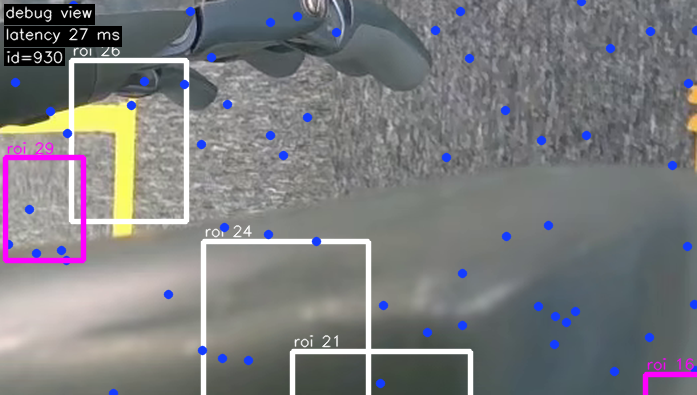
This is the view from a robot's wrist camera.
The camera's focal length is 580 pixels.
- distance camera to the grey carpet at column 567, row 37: 34.7 cm
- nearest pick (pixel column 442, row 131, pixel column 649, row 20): Pixel column 649, row 20
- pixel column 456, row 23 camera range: 37.5 cm
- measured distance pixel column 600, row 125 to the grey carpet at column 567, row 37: 5.4 cm
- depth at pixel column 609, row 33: 33.7 cm
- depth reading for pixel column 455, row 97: 37.6 cm
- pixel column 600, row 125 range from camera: 33.9 cm
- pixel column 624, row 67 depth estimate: 33.4 cm
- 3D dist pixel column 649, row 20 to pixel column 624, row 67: 2.6 cm
